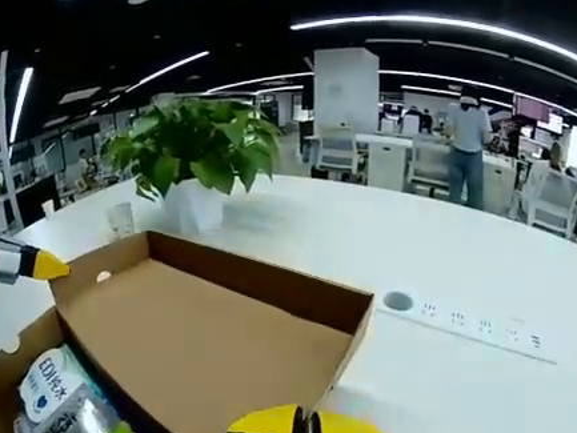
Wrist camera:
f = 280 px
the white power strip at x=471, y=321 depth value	294 mm
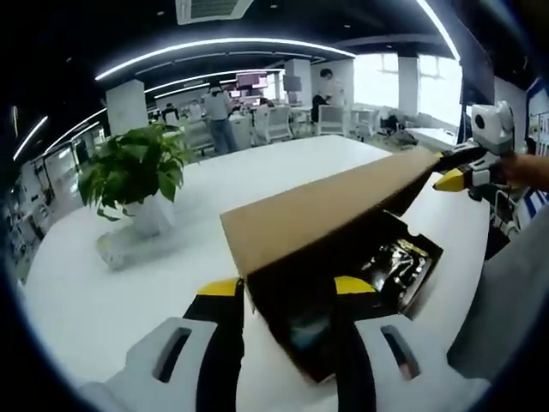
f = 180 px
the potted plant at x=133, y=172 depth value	308 mm
